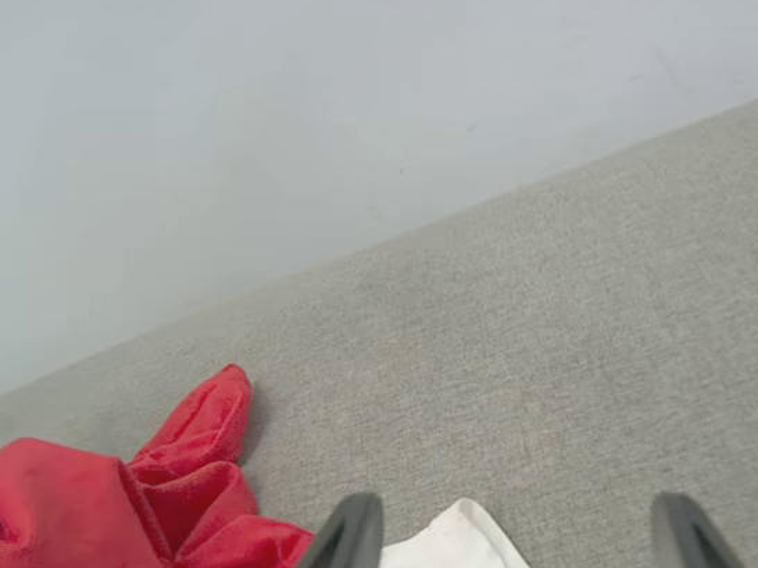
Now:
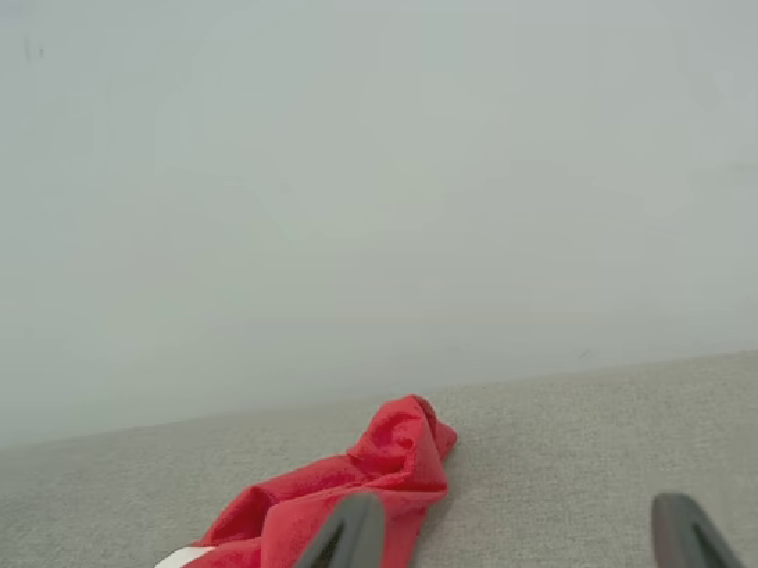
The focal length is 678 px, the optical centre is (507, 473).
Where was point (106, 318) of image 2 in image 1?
[12, 270]
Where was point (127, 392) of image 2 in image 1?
[60, 345]
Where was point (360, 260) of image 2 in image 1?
[249, 139]
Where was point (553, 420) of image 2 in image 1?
[466, 246]
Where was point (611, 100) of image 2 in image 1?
out of view
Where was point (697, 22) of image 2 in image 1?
out of view
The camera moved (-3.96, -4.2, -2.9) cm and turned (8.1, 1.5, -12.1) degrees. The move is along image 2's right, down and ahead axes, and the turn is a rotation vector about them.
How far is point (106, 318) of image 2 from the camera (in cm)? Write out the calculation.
Same point in image 1: (12, 270)
Lens distortion: too large to triangulate
Estimated depth: about 66.2 cm
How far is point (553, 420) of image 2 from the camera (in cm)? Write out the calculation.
Same point in image 1: (466, 246)
Lens distortion: small
With the camera's turn undone = (466, 246) rotated by (-8.1, -1.5, 12.1) degrees = (487, 342)
Disparity in y = 342 - 420 = -78 px
Pixels from centre = 342 - 473 = -131 px
Depth = (focal length * move down - pixels from centre * move ahead) / disparity = (678 * (-4.2) - (-131) * (-2.9)) / (-78) = (-2847.6 - 379.9) / (-78) = -3227.5 / (-78) = 41.4 cm
